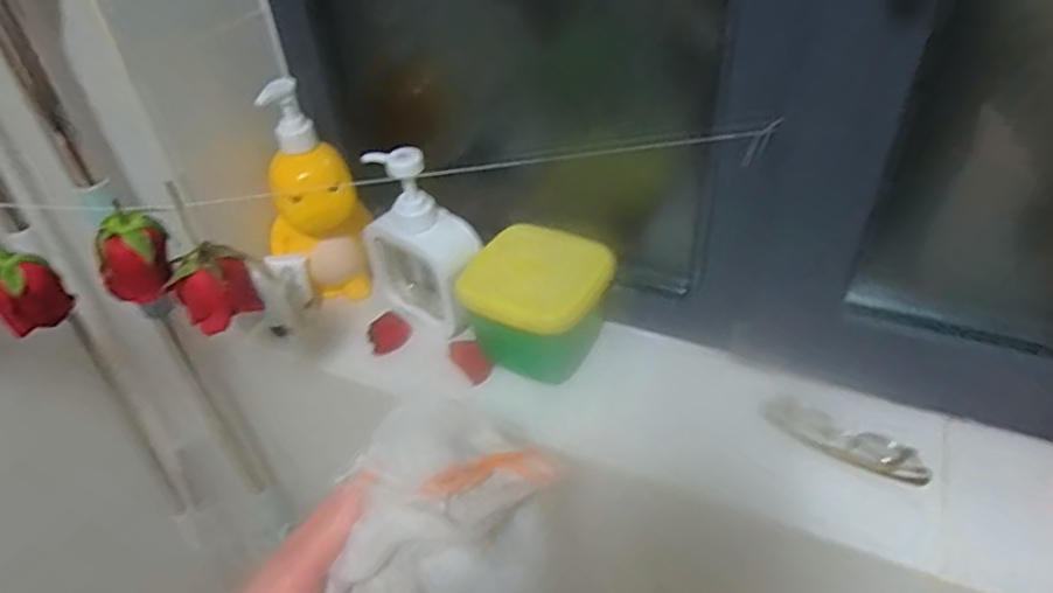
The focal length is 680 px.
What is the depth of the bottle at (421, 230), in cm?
62.3
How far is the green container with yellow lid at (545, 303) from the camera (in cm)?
59.3
